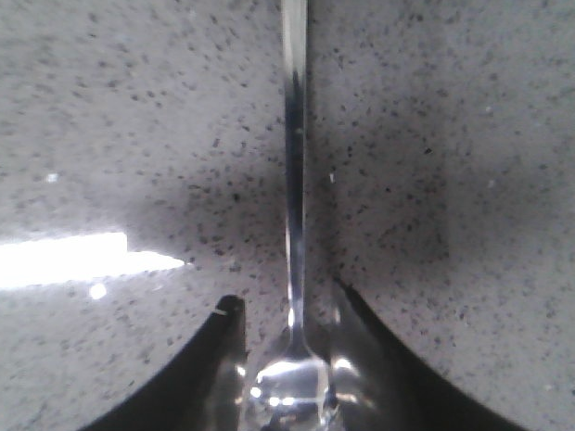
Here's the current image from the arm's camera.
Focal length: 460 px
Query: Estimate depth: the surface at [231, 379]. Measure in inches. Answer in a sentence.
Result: Seen from the camera, the surface at [231, 379] lies at a depth of 3.6 inches.
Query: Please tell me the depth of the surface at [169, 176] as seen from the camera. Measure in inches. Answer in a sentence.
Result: Along the camera's viewing axis, the surface at [169, 176] is 6.2 inches out.
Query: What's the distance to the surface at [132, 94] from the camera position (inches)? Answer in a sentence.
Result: Along the camera's viewing axis, the surface at [132, 94] is 6.0 inches out.
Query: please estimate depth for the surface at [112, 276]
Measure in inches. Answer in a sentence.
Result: The picture puts the surface at [112, 276] at a depth of 6.4 inches.
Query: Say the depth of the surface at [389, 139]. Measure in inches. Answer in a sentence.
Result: Along the camera's viewing axis, the surface at [389, 139] is 6.4 inches out.
